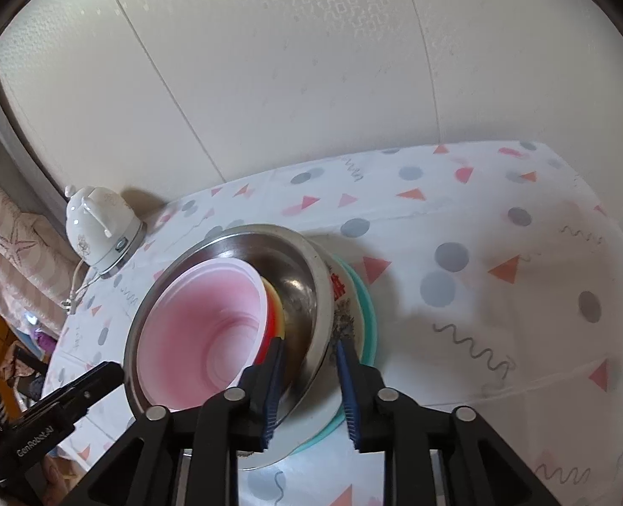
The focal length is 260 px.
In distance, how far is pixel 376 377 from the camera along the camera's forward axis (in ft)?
0.279

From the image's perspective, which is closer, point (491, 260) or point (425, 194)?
point (491, 260)

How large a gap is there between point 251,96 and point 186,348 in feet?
1.178

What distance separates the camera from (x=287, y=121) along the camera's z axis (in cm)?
37.7

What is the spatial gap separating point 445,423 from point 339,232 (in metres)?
0.223

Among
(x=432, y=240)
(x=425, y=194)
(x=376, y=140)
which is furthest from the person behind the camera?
(x=376, y=140)

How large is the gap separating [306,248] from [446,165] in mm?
247

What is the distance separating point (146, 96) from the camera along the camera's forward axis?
32.2 centimetres

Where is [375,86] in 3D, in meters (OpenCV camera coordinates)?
(0.094, -0.250, 0.324)

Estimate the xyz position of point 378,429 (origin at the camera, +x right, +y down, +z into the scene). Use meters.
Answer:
(0.020, 0.050, 0.061)

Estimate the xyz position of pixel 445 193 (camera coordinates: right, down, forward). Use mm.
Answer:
(149, -70, 260)

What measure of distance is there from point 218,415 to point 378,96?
1.362 feet

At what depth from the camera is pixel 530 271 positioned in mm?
167

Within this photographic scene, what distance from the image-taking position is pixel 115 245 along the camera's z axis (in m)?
0.392

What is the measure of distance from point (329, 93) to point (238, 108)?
5.63 inches

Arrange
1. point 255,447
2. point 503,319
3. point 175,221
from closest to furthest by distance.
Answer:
1. point 255,447
2. point 503,319
3. point 175,221

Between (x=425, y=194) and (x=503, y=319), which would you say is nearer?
(x=503, y=319)

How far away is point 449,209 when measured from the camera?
0.796ft

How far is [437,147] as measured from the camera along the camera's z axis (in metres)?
0.327

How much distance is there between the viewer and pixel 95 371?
0.122 metres

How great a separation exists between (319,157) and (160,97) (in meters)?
0.300

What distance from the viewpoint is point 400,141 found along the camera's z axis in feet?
1.266

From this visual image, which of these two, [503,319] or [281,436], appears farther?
[503,319]
